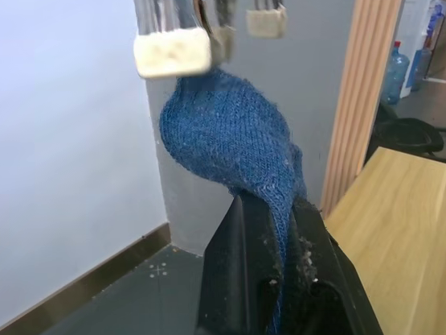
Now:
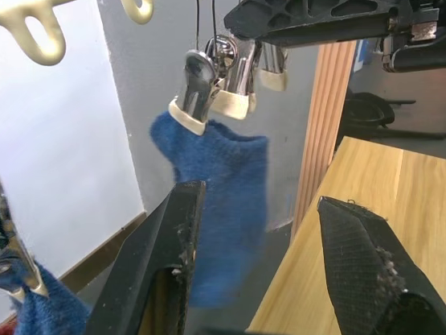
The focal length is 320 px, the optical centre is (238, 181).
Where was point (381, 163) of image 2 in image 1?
[421, 177]
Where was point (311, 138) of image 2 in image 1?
[338, 144]
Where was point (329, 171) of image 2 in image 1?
[357, 181]
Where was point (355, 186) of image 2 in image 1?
[387, 200]
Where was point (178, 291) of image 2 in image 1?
on the gripper
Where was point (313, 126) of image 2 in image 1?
[341, 131]
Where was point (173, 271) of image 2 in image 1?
on the gripper
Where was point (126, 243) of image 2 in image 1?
on the gripper
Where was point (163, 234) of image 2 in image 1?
on the gripper
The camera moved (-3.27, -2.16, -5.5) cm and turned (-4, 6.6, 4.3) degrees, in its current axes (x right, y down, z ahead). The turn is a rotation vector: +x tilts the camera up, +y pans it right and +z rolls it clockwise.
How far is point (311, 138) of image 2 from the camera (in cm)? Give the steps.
Match in image 1: (338, 144)
Lens distortion: small
With the camera's turn undone = (338, 144) rotated by (4, -6.6, -4.3) degrees = (296, 117)
Parallax in y = 117 − 138 = -21 px
Pixels from centre = 117 − 181 = -64 px
Depth = (focal length × move down − pixels from centre × move ahead) ÷ parallax = (320 × (-2.16) − (-64) × (-5.5)) ÷ (-21) = (-691.2 − 352) ÷ (-21) = -1043.2 ÷ (-21) = 49.7 cm
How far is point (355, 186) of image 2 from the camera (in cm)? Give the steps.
Match in image 1: (387, 200)
Lens distortion: small
With the camera's turn undone = (387, 200) rotated by (4, -6.6, -4.3) degrees = (344, 168)
Parallax in y = 168 − 186 = -18 px
Pixels from centre = 168 − 181 = -13 px
Depth = (focal length × move down − pixels from centre × move ahead) ÷ parallax = (320 × (-2.16) − (-13) × (-5.5)) ÷ (-18) = (-691.2 − 71.5) ÷ (-18) = -762.7 ÷ (-18) = 42.4 cm
